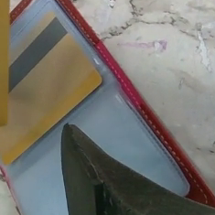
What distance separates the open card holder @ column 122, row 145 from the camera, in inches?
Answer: 8 in
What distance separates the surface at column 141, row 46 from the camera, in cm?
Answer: 21 cm
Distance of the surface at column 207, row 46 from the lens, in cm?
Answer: 20 cm
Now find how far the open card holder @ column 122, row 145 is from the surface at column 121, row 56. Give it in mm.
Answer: 48 mm
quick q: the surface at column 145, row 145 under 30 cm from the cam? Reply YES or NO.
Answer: YES
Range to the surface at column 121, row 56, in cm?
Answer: 22 cm
